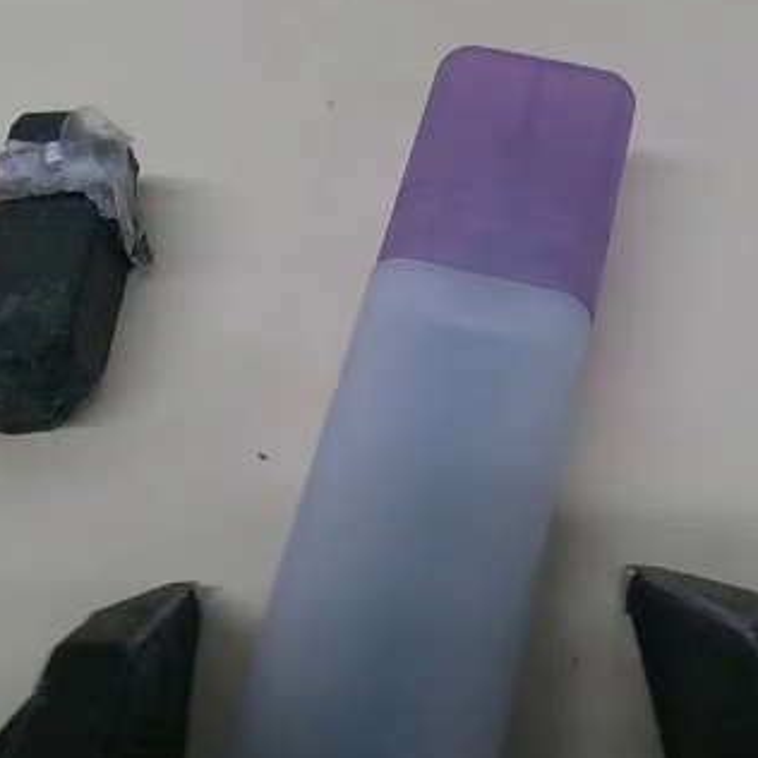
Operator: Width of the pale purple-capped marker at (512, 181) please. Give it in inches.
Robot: About 1.0 in
